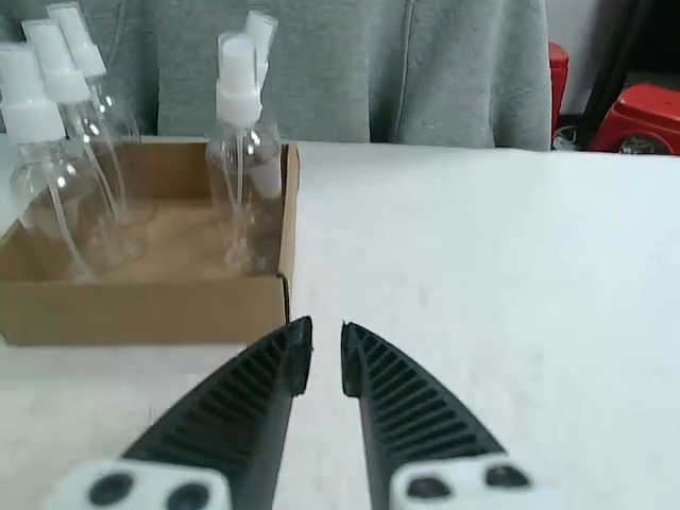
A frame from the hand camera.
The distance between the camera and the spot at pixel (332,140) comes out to 45 cm.
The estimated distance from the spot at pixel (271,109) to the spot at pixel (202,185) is 11 cm.
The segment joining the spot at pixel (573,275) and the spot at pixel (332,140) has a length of 24 cm.
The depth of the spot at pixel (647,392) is 25 cm.
